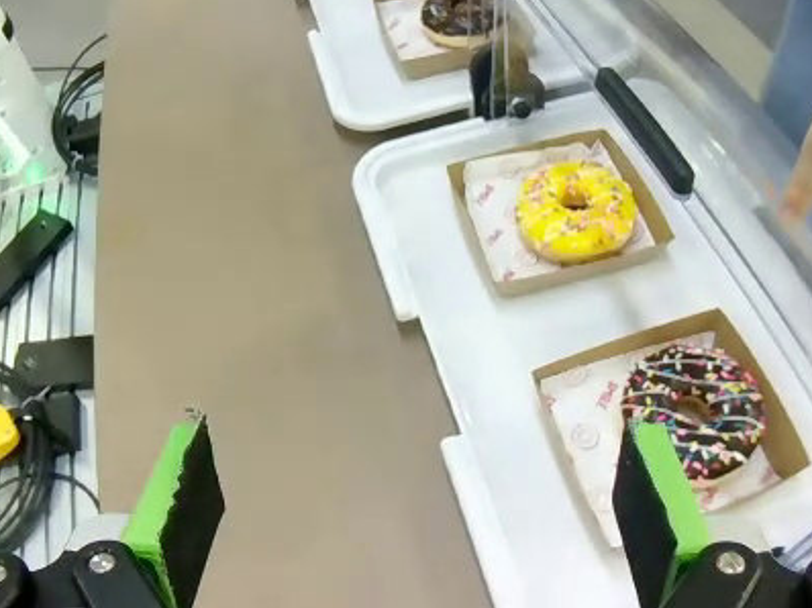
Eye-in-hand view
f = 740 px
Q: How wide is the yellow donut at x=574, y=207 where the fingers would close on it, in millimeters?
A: ~93 millimeters.
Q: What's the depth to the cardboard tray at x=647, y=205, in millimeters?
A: ~549 millimeters.
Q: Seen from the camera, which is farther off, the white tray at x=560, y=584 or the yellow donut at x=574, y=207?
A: The yellow donut.
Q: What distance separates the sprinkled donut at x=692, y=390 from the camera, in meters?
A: ~0.432 meters.
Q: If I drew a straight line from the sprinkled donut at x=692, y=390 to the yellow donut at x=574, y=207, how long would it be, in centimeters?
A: ~19.4 centimeters.
